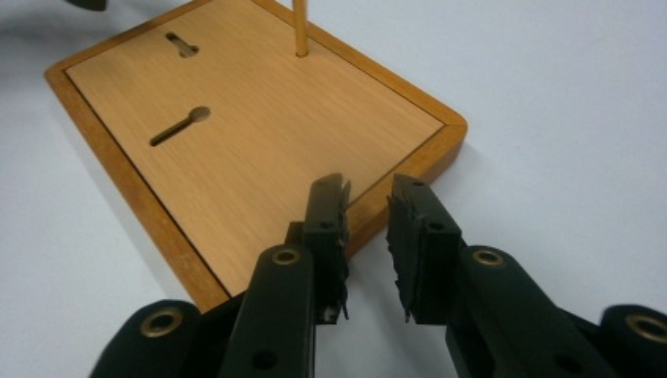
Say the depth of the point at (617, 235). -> 13.3 centimeters, roughly.
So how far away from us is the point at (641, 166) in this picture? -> Somewhere near 14.9 centimeters.
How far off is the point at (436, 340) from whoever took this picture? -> Depth: 11.5 centimeters.
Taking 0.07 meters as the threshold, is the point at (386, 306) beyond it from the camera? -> Yes
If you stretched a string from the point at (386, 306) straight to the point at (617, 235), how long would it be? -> Approximately 9.6 centimeters.
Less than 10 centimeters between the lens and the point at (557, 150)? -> No
